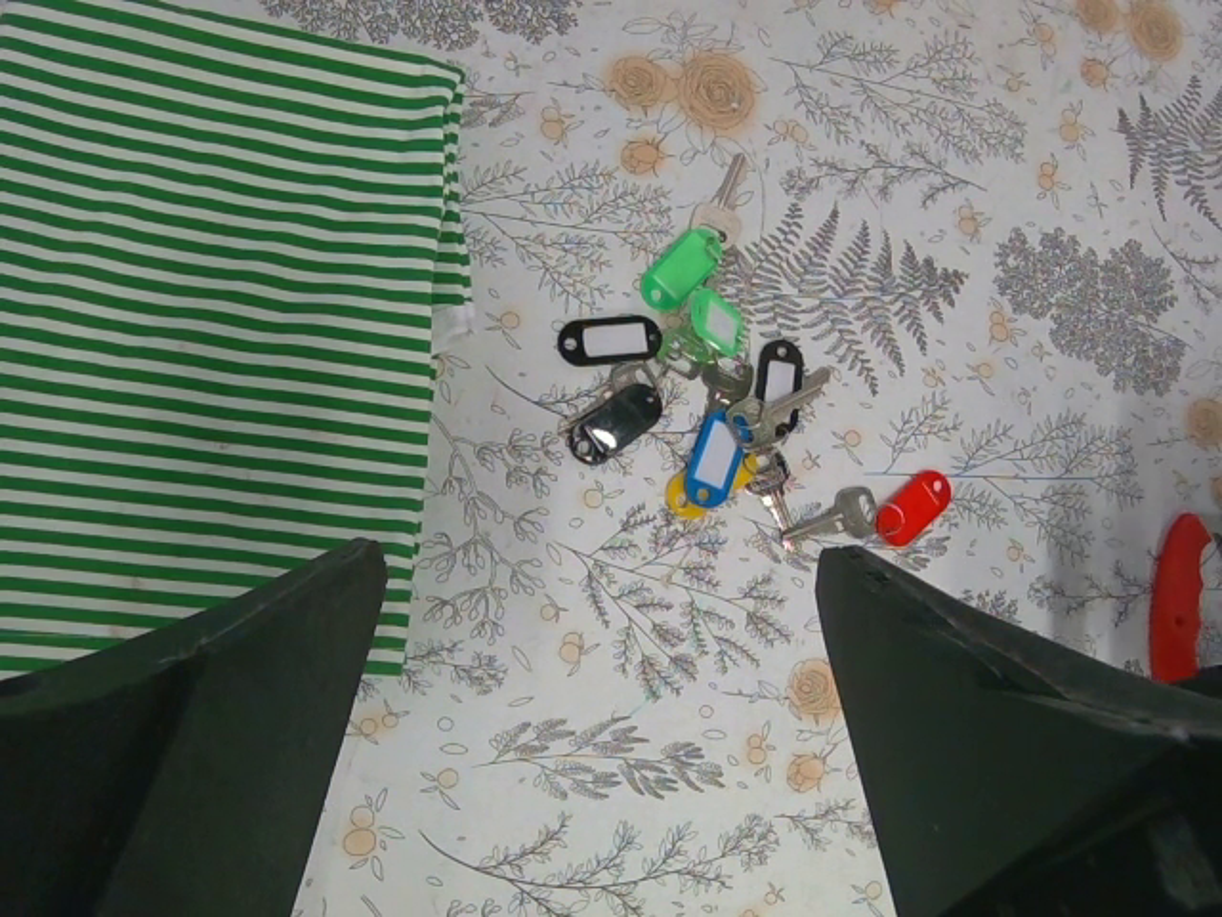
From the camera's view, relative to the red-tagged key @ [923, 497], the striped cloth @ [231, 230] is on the left.
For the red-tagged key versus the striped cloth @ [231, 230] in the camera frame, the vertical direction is down.
